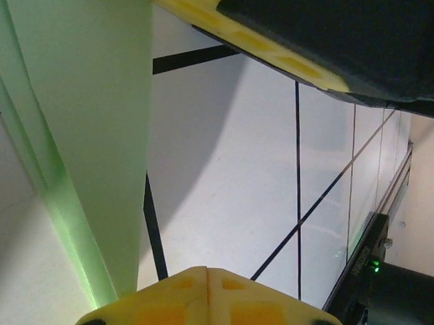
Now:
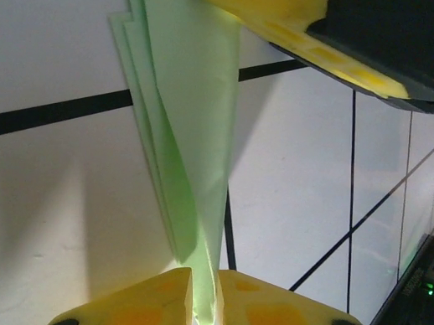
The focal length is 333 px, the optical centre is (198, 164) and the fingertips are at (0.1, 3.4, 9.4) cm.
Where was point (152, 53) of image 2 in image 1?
[18, 41]
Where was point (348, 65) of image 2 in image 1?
[278, 53]
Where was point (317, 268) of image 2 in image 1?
[271, 261]
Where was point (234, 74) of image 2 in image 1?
[147, 65]
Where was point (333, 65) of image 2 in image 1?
[263, 52]
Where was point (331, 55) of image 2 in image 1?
[256, 40]
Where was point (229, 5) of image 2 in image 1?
out of view
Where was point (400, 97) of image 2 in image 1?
[340, 90]
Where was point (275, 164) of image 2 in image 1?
[211, 164]
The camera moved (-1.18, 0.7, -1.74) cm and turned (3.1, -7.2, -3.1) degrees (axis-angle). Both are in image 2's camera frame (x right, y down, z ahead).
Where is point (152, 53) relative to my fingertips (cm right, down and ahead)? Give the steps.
In image 1: (18, 41)
Lens distortion: small
Corrected for the turn = (18, 41) rotated by (-3.1, 7.2, 3.1) degrees = (77, 59)
Disparity in x = 77 − 152 = -75 px
Pixels from centre = 77 − 198 = -121 px
Depth = (focal length × move right − pixels from centre × move ahead) / disparity = (333 × (-1.18) − (-121) × (-1.74)) / (-75) = (-392.94 − 210.54) / (-75) = -603.48 / (-75) = 8.0 cm
Right of the camera = (x − centre x) × depth / focal length = (152 − 198) × 8.0 / 333 = -1.1 cm
Down from the camera = (y − centre y) × depth / focal length = (53 − 164) × 8.0 / 333 = -2.7 cm
From the fingertips = (right, down, depth) − fingertips = (-1.1, -2.7, 8.0) − (0.1, 3.4, 9.4) = (-1.2, -6.1, -1.4) cm
If I closed now, would that point be between the fingertips? no
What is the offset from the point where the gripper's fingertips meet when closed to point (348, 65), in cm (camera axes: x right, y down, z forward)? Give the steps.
In image 1: (278, 53)
Lens distortion: small, but the shift is too small to rely on once the turn is undone
Depth by eye ≈ 7.5 cm
Right of the camera = (x − centre x) × depth / focal length = (348 − 198) × 7.5 / 333 = 3.4 cm
Down from the camera = (y − centre y) × depth / focal length = (65 − 164) × 7.5 / 333 = -2.2 cm
From the fingertips = (right, down, depth) − fingertips = (3.4, -2.2, 7.5) − (0.1, 3.4, 9.4) = (3.3, -5.6, -1.9) cm
If I closed now, would that point be between the fingertips? no
